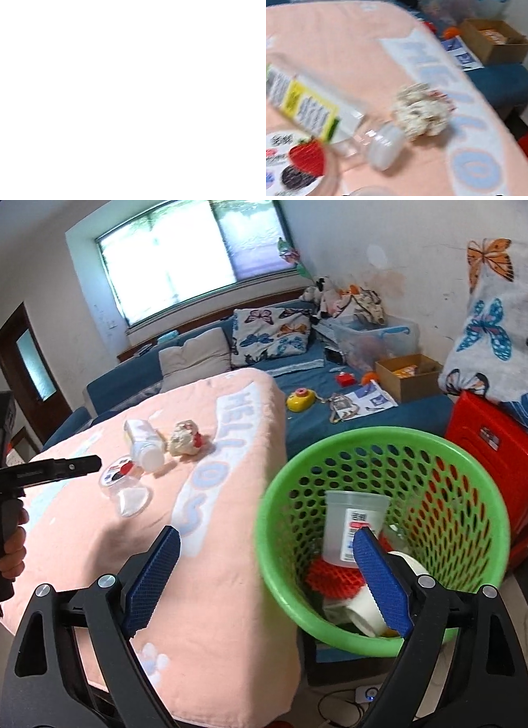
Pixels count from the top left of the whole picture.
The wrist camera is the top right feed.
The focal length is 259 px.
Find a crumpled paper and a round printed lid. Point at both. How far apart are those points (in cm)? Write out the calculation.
Crumpled paper: at (421, 112), depth ≈ 24.0 cm
Round printed lid: at (287, 170), depth ≈ 19.4 cm
Difference across the image ≈ 12.3 cm
Depth difference = 24.0 - 19.4 = 4.6 cm
Total distance = √(difference across the image² + depth difference²) = √(12.3² + 4.6²) = 13.1 cm
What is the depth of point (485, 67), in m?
0.98
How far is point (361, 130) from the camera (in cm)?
20.5
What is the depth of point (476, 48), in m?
1.00
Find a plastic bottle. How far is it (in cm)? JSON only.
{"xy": [321, 109], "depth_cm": 20.5}
